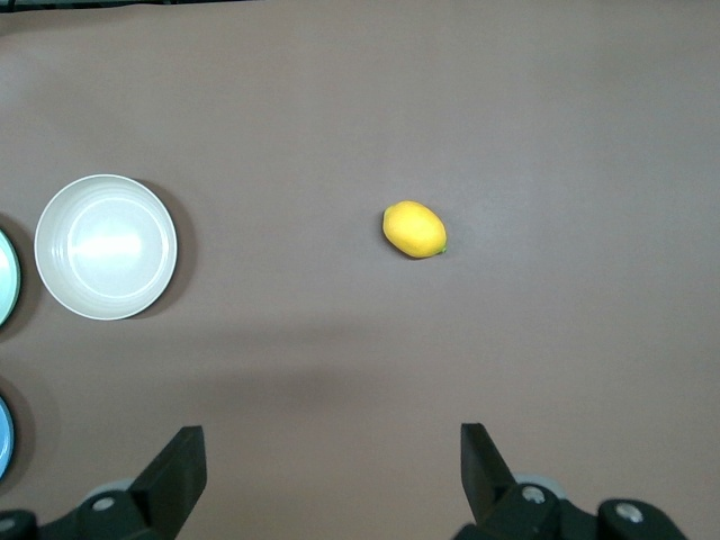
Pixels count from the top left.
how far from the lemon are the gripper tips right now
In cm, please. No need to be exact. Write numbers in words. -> Forty-one centimetres
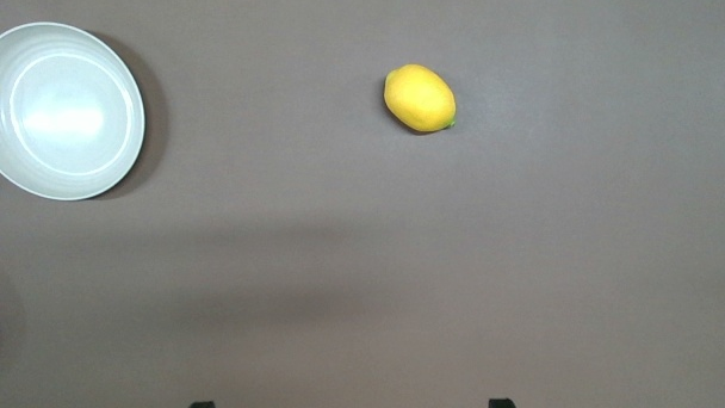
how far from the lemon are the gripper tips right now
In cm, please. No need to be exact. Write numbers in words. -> Forty-one centimetres
